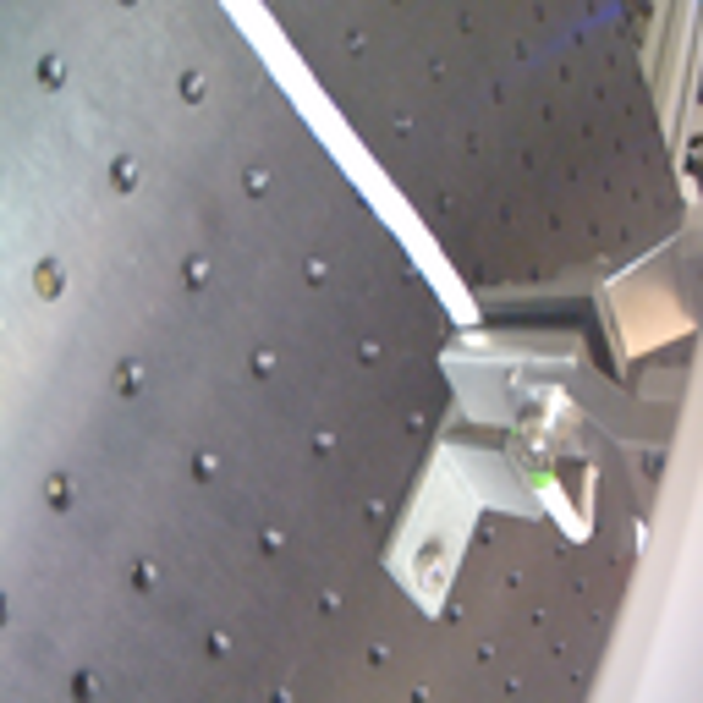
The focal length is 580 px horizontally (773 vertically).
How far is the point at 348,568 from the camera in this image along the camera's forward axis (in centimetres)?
15.9

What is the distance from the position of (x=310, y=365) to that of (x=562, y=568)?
0.146 metres

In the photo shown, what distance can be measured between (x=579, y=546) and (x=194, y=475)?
0.597ft

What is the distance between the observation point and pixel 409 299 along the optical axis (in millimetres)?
174

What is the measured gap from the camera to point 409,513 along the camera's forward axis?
0.560 feet

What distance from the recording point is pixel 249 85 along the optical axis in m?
0.141

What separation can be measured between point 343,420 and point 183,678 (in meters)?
0.067

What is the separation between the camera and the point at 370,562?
164mm

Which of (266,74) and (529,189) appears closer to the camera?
(266,74)

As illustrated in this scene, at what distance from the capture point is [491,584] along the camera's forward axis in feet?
0.655

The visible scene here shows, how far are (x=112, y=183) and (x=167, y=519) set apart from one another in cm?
5.9

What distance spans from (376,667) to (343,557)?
0.103ft

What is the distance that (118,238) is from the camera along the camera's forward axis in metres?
0.120

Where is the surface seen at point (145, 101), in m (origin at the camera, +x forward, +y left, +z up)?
(0.124, 0.046, 0.043)

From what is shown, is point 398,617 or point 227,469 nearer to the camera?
point 227,469

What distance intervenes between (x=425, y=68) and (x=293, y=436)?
0.100m

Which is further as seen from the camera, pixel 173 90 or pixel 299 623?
pixel 299 623

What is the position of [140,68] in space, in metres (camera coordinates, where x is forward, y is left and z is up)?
(0.122, 0.048, 0.049)

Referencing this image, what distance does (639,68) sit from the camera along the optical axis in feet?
0.963

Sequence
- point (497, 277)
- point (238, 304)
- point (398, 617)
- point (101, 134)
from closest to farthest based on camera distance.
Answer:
point (101, 134)
point (238, 304)
point (398, 617)
point (497, 277)

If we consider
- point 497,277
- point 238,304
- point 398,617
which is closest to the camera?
point 238,304

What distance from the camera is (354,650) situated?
160 mm

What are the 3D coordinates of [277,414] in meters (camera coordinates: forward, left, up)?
(0.145, 0.018, -0.012)
